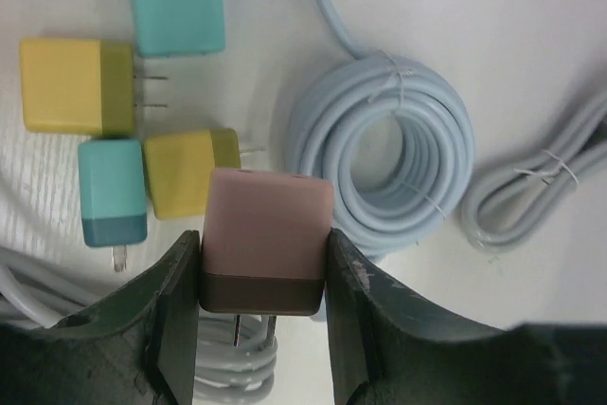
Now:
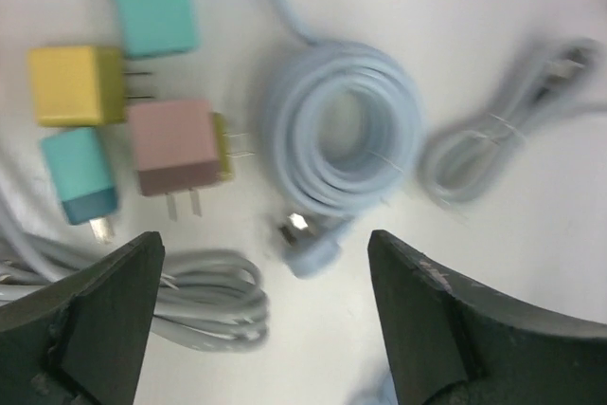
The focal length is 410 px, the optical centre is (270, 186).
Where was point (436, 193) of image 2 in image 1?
[472, 233]
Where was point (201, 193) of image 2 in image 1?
hidden
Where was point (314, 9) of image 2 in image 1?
[361, 13]
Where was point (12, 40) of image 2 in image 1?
[5, 23]
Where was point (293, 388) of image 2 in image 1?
out of view
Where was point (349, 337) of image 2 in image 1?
hidden
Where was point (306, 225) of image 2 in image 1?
hidden
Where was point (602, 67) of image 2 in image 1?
out of view
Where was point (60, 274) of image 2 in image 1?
[39, 309]
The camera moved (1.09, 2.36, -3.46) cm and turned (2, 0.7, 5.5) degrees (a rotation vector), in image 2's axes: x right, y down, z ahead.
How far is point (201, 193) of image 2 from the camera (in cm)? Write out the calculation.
In image 1: hidden, so can't triangulate
Depth: about 26.5 cm
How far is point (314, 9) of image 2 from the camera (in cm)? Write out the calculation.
In image 1: (361, 13)
Lens distortion: small
Without the rotation = (361, 13) rotated by (-2, -0.7, -5.5) degrees = (338, 22)
Disparity in x = 338 - 314 = 24 px
Pixels from centre = 338 - 270 = 68 px
Depth = (focal length * move right - pixels from centre * move ahead) / disparity = (410 * 1.09 - 68 * (-3.46)) / 24 = (446.9 - (-235.28)) / 24 = 682.18 / 24 = 28.4 cm
